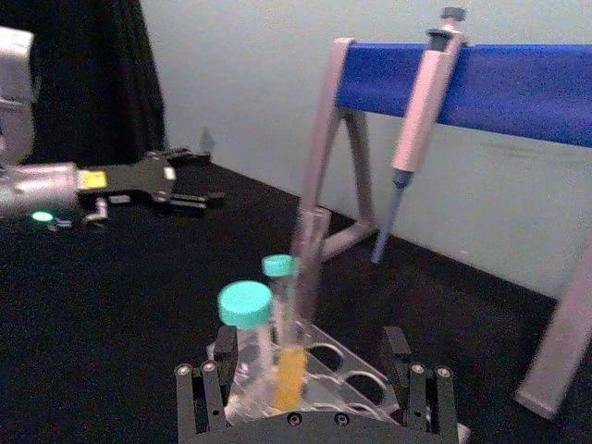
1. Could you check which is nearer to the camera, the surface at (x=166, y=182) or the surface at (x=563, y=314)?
The surface at (x=563, y=314)
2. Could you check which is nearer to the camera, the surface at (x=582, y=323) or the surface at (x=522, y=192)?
The surface at (x=582, y=323)
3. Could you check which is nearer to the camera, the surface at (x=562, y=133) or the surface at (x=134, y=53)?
The surface at (x=562, y=133)
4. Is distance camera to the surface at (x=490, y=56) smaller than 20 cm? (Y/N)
N
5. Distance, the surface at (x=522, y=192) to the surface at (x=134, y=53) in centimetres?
89.8 cm
